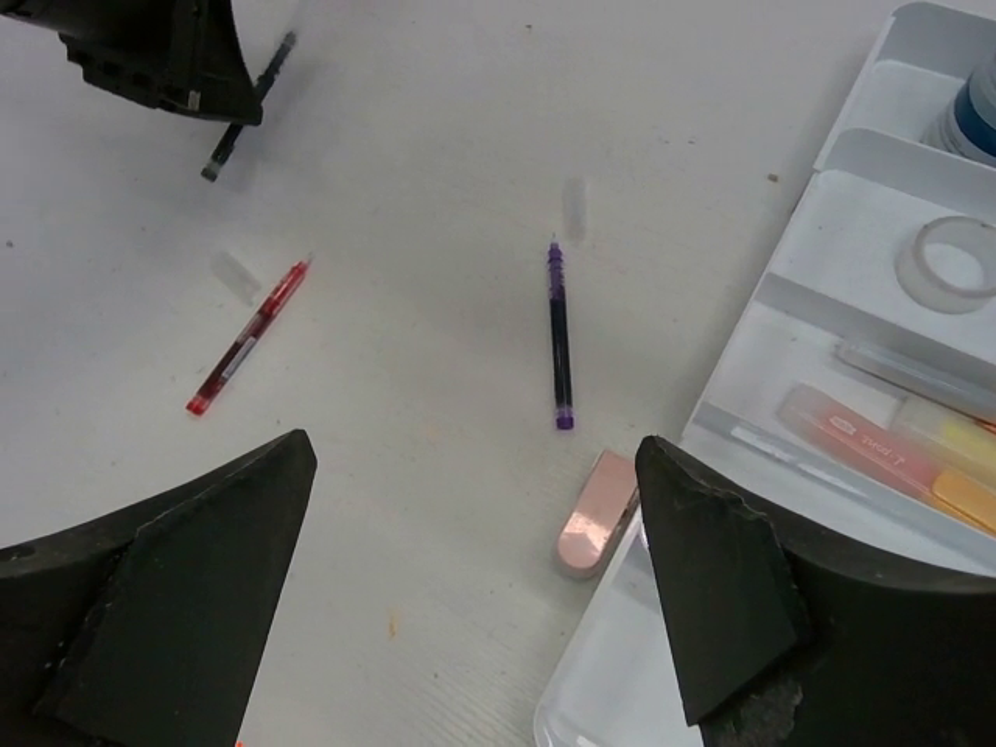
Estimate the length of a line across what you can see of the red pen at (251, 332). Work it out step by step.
Real size ≈ 12.3 cm
Edges: (192, 413), (309, 256)
Size in the image = √((309 - 192)² + (413 - 256)²) = 196 px
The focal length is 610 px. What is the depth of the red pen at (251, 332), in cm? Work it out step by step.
Depth = focal length · real size / size in the image = 610 · 12.3 / 196 = 38.3 cm
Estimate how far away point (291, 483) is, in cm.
13.9
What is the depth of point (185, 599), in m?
0.09
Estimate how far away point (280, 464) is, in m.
0.13
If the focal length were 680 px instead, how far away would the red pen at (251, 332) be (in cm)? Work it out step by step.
Depth = focal length · real size / size in the image = 680 · 12.3 / 196 = 42.7 cm
